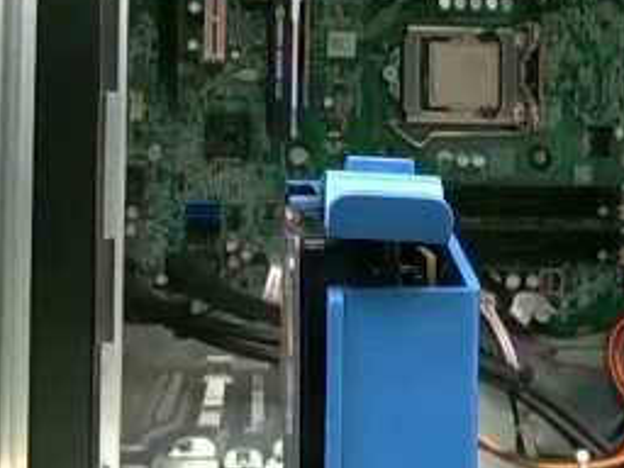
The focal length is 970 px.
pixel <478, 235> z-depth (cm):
45
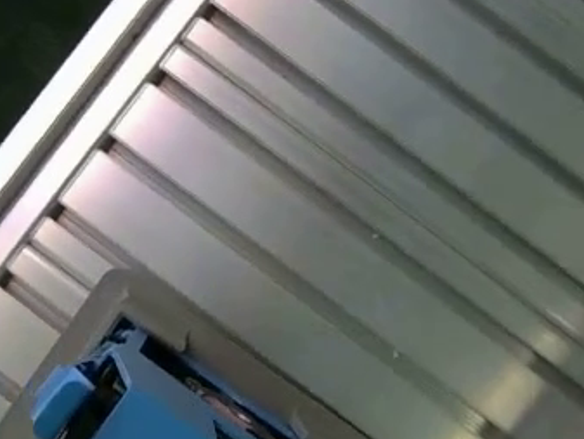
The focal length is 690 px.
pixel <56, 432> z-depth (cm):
15
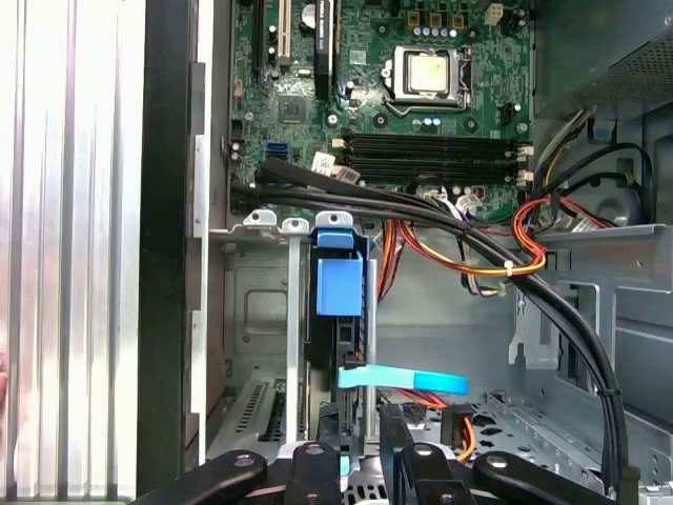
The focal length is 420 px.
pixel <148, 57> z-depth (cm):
17
